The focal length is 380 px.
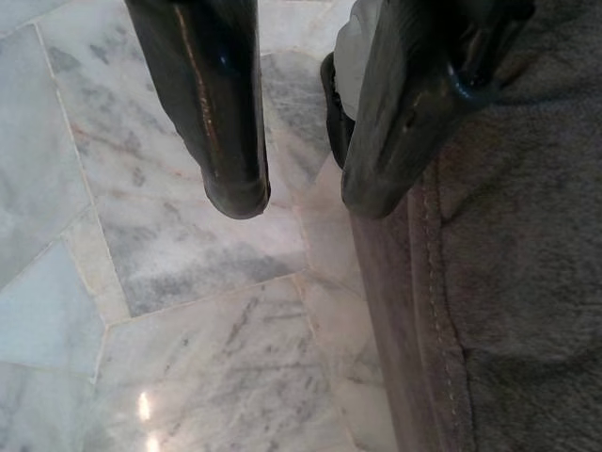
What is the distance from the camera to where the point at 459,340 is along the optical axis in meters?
0.11

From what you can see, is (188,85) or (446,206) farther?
(446,206)

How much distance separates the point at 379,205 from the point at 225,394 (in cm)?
59.3

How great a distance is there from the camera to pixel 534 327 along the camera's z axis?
98 millimetres

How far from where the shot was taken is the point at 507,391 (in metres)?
0.11

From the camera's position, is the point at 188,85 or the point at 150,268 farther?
the point at 150,268

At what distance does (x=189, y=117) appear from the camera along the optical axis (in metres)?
0.06

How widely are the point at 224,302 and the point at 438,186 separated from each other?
21.19 inches

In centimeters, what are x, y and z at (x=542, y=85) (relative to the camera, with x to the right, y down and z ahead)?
(5.9, -3.3, 9.3)

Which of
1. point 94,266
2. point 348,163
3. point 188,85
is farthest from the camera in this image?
point 94,266

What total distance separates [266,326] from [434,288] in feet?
1.73

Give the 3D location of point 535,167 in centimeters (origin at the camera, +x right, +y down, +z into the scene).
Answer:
(6.0, -1.4, 9.6)

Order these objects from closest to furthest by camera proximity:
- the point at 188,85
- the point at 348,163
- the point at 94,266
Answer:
the point at 188,85 → the point at 348,163 → the point at 94,266

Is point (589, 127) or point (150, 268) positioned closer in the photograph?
point (589, 127)

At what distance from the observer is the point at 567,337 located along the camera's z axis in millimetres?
93

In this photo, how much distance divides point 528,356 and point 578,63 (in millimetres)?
74

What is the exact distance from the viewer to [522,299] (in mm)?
101

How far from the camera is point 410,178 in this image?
8.3 centimetres

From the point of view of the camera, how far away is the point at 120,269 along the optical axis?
58.7 cm

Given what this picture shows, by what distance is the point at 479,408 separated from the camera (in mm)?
111

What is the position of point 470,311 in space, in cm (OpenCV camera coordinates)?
(4.9, 2.6, 11.0)

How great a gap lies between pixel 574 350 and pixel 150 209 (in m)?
0.58

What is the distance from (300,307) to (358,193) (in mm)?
546
